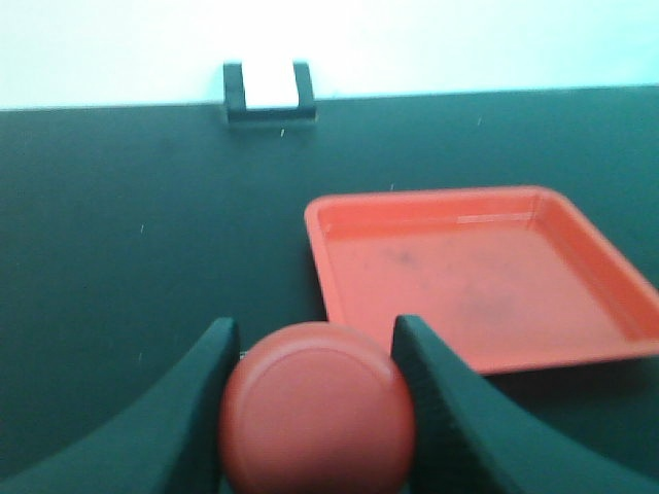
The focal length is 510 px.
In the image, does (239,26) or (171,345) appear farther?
(239,26)

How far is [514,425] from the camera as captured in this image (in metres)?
0.078

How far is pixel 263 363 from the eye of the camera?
100 millimetres

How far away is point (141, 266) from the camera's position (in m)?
0.549

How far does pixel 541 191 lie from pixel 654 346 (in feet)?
0.825

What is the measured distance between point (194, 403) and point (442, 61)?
3.139ft

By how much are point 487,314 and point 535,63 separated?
0.674 m

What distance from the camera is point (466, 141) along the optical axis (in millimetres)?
826

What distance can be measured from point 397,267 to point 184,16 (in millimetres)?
536

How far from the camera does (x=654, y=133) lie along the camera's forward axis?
2.914 feet

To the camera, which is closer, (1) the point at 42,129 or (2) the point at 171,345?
(2) the point at 171,345

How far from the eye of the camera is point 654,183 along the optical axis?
749 mm

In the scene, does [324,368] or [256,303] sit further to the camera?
[256,303]

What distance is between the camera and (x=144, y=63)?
2.736ft

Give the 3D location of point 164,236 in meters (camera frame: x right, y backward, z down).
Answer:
(-0.180, -0.591, 0.013)

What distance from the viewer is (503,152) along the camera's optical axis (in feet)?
2.624

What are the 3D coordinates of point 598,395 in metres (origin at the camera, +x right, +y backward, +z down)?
(0.246, -0.447, 0.150)

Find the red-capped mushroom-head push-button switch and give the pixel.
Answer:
(317, 422)
